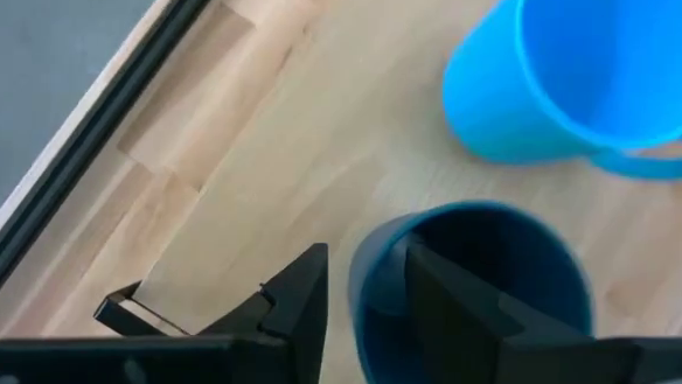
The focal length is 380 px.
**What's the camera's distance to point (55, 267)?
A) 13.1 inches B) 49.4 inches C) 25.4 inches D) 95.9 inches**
A)

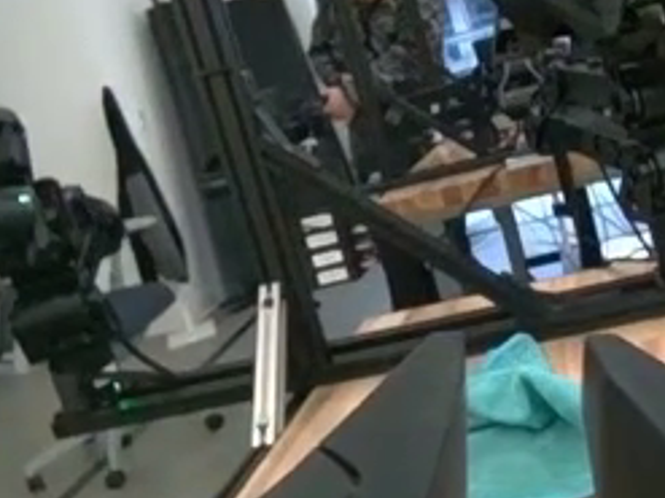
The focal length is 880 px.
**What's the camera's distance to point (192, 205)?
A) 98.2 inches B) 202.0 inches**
B)

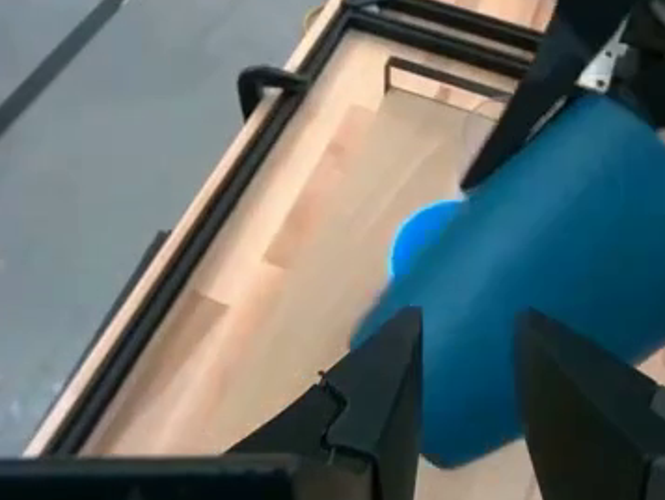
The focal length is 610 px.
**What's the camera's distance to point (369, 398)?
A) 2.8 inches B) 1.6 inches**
A)

